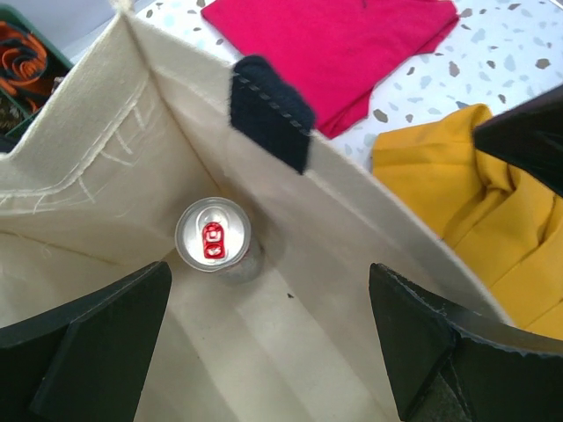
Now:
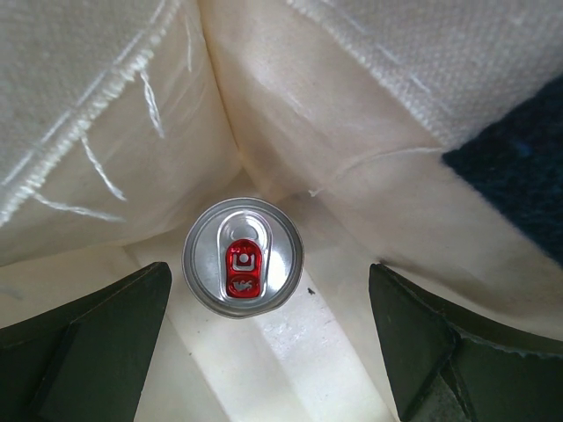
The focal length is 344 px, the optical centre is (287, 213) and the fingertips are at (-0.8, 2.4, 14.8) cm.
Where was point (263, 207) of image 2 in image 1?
[223, 202]
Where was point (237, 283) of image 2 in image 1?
[210, 249]
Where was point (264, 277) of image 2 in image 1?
[228, 245]
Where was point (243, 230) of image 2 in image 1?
[212, 218]
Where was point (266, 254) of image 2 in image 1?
[227, 230]
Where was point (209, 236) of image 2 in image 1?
[192, 223]
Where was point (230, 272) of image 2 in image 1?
[206, 243]
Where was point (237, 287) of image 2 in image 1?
[211, 252]
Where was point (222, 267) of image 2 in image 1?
[200, 241]
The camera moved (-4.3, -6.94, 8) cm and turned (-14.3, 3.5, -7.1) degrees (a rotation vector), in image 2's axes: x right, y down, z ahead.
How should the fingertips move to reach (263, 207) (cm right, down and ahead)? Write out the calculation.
In image 1: (223, 202)
Lens distortion: small
With the camera's turn undone = (223, 202) rotated by (14.3, -3.5, 7.1) degrees = (205, 103)
Parallax in y = 103 - 207 = -104 px
Pixels from centre = 103 - 213 = -110 px
Depth = (focal length · move down - pixels from centre · move ahead) / parallax = (344 · (-6.94) - (-110) · 8) / (-104) = (-2387.36 - (-880)) / (-104) = -1507.36 / (-104) = 14.5 cm
Right of the camera = (x - centre x) · depth / focal length = (263 - 287) · 14.5 / 344 = -1.0 cm
Down from the camera = (y - centre y) · depth / focal length = (207 - 213) · 14.5 / 344 = -0.3 cm
Offset = (right, down, depth) - fingertips = (-1.0, -0.3, 14.5) - (-0.8, 2.4, 14.8) = (-0.2, -2.7, -0.3) cm
Between the fingers? no
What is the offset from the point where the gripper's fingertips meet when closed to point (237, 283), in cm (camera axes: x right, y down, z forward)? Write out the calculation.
In image 1: (210, 249)
Lens distortion: small
With the camera's turn undone = (210, 249) rotated by (14.3, -3.5, 7.1) degrees = (188, 151)
Parallax in y = 151 - 283 = -132 px
Pixels from centre = 151 - 213 = -62 px
Depth = (focal length · move down - pixels from centre · move ahead) / parallax = (344 · (-6.94) - (-62) · 8) / (-132) = (-2387.36 - (-496)) / (-132) = -1891.36 / (-132) = 14.3 cm
Right of the camera = (x - centre x) · depth / focal length = (237 - 287) · 14.3 / 344 = -2.1 cm
Down from the camera = (y - centre y) · depth / focal length = (283 - 213) · 14.3 / 344 = 2.9 cm
Offset = (right, down, depth) - fingertips = (-2.1, 2.9, 14.3) - (-0.8, 2.4, 14.8) = (-1.3, 0.5, -0.5) cm
Between the fingers? yes
